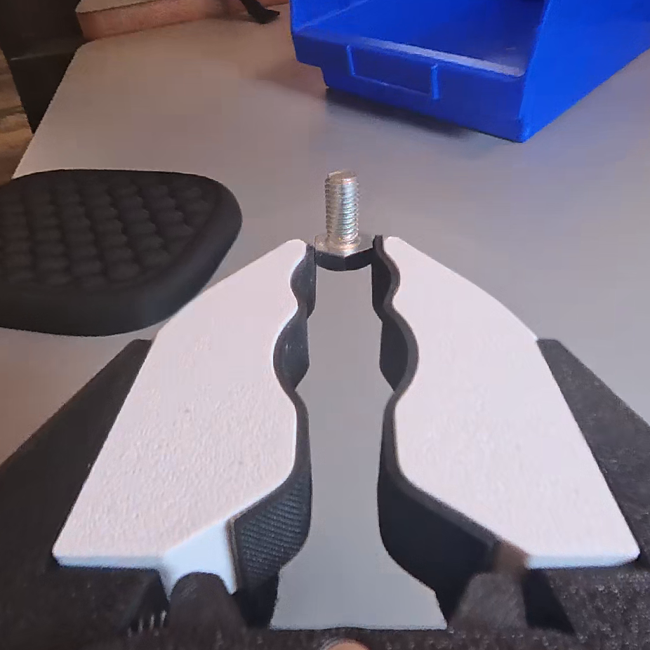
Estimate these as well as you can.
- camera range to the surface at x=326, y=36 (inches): 16
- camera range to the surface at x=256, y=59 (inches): 21
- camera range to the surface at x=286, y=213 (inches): 13
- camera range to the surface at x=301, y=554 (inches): 8
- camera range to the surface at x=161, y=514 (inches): 3
